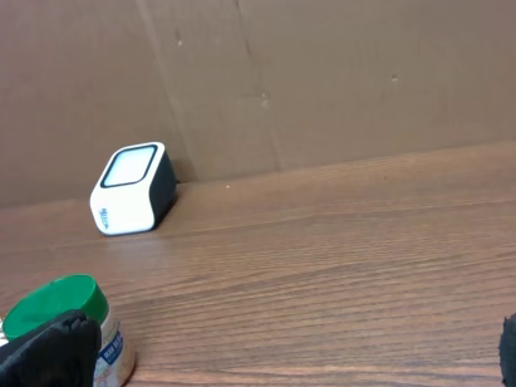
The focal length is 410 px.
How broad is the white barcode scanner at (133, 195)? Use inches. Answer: approximately 4.6in
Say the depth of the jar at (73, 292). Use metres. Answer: approximately 0.311m
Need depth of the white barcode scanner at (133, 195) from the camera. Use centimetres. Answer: approximately 54.3cm
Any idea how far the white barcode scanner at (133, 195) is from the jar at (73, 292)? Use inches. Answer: approximately 9.7in
